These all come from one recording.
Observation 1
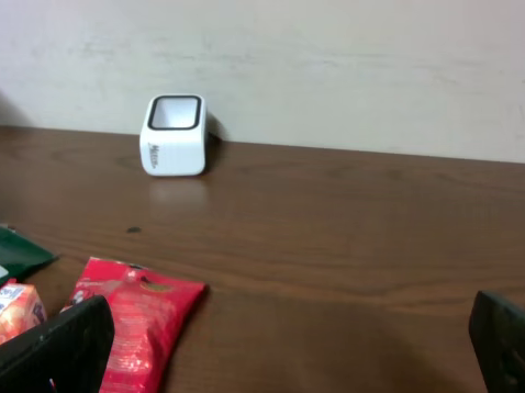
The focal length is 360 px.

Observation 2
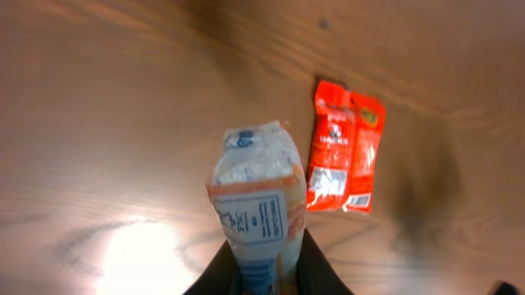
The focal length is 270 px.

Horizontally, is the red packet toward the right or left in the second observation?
right
